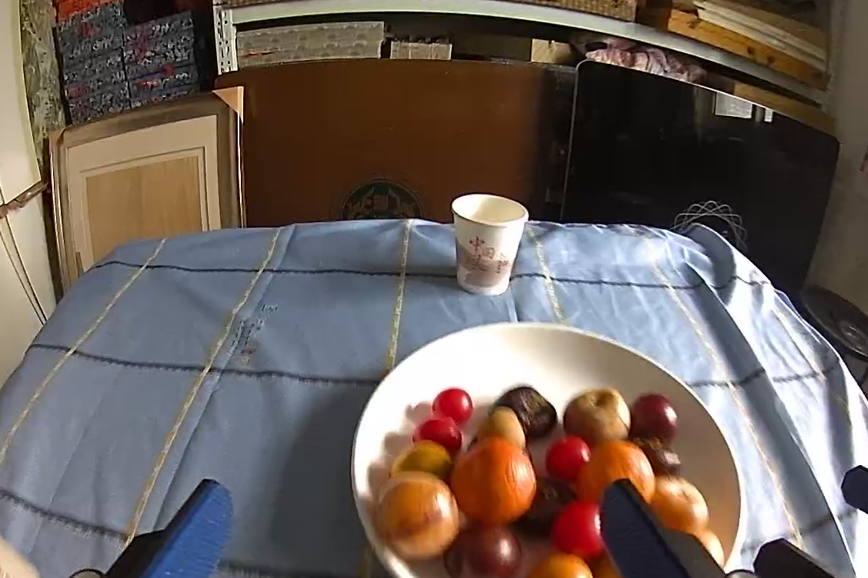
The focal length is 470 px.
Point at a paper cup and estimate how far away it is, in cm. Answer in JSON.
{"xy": [488, 223], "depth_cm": 41.1}
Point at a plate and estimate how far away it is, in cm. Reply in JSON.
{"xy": [565, 361], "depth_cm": 36.4}
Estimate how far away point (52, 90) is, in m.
0.979
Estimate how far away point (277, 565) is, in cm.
25.0
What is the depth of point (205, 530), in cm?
9.6
